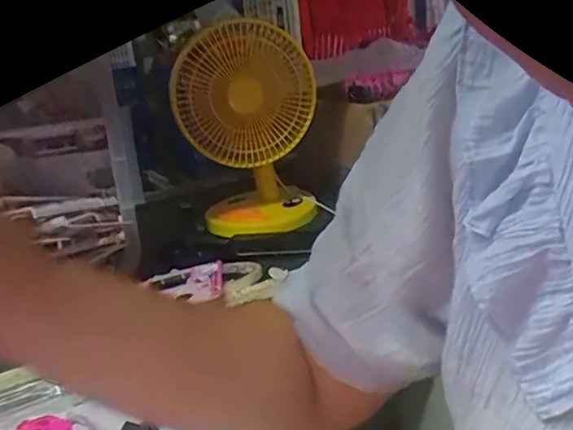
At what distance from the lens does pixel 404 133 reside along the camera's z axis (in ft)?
0.957

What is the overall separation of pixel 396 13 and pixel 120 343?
2.507 m

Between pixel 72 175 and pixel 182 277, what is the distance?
0.635ft

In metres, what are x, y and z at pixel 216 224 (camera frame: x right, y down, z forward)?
(-0.120, 0.016, 0.899)

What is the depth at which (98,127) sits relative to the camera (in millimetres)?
798

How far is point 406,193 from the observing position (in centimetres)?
28.8

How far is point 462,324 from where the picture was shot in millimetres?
273

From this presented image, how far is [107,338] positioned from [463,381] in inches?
7.28

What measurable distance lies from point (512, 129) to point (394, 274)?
0.096 meters

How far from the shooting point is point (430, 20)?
2.409 meters

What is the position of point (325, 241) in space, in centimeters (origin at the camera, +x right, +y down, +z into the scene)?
(2.6, 1.7, 34.6)

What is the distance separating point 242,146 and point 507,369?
623 mm

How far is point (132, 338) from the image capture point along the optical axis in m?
0.255

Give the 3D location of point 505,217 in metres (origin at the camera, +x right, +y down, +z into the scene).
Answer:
(0.100, 0.001, 0.240)

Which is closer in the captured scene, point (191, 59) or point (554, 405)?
point (554, 405)

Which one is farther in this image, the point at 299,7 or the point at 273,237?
the point at 299,7

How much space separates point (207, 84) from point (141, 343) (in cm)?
58.2

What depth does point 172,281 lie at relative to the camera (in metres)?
0.708

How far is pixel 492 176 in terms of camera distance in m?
0.250

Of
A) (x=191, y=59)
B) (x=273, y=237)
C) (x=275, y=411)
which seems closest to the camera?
(x=275, y=411)

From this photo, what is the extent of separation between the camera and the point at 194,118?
0.795 m

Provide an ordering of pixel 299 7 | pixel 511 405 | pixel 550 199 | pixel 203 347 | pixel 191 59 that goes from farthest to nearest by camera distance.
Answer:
pixel 299 7 → pixel 191 59 → pixel 203 347 → pixel 511 405 → pixel 550 199

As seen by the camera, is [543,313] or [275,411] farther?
[275,411]
